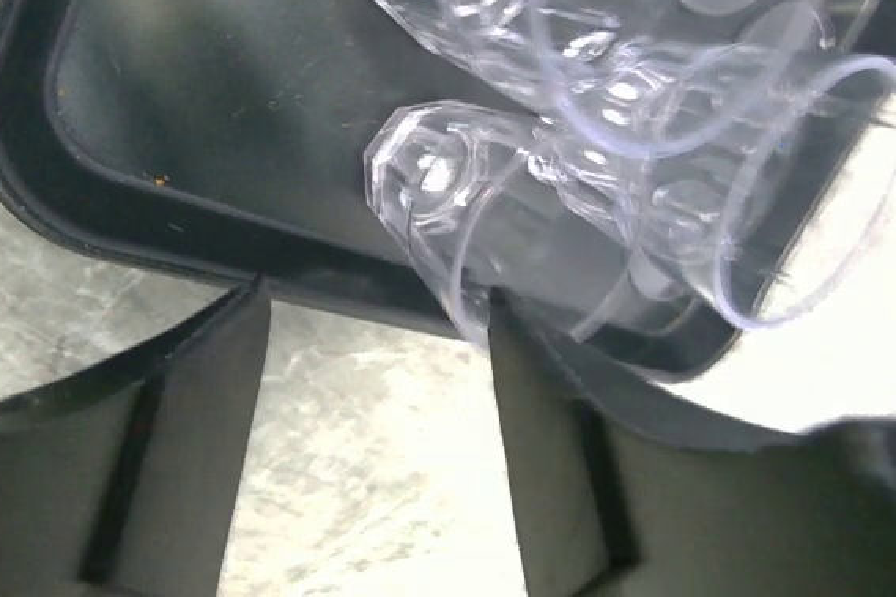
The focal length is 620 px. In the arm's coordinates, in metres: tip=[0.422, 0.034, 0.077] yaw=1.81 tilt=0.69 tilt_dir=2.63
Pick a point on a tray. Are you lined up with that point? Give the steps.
Tray: pixel (181, 77)
Where the gripper would land if lowered straight down: (292, 213)
Error right in the picture ≈ -0.029 m
Error up in the picture ≈ 0.046 m
Picture right, in the arm's axes = (cos(yaw), sin(yaw)) = (cos(1.81), sin(1.81)) = (-0.237, 0.972)
Picture up, in the arm's axes = (-sin(yaw), cos(yaw)) = (-0.972, -0.237)
Move = error right · picture right + error up · picture up = -0.029 · (-0.237, 0.972) + 0.046 · (-0.972, -0.237) = (-0.038, -0.039) m
Target = tip + move = (0.422, 0.034) + (-0.038, -0.039) = (0.384, -0.005) m
Length of the move = √((-0.038)² + (-0.039)²) = 0.054 m
Lined up (within 0.02 m)? 0.054 ≥ 0.02, so no
